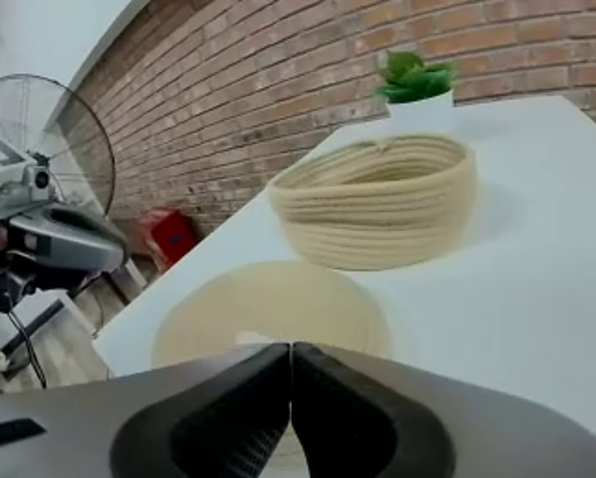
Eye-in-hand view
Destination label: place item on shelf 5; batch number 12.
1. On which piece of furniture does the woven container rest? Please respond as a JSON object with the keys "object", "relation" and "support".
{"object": "woven container", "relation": "on", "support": "white table"}
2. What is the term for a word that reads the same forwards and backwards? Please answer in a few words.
A palindrome
3. Which would the camera see as farther away: the spot at 412,8 or the spot at 381,78?
The spot at 381,78.
4. The spot at 119,371 vs the spot at 277,78, which is nearer the lens?
The spot at 119,371.
5. distance camera the spot at 430,91
Answer in cm.
37.2 centimetres.
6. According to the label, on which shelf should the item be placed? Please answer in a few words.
Shelf 5
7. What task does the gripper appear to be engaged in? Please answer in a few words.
Manipulating objects on a table
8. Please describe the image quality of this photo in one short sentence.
The image is brightly lit but somewhat soft and blurry.
9. what is distance of the lid at pixel 270,310 to the camera
Answer in cm.
25.5 centimetres.
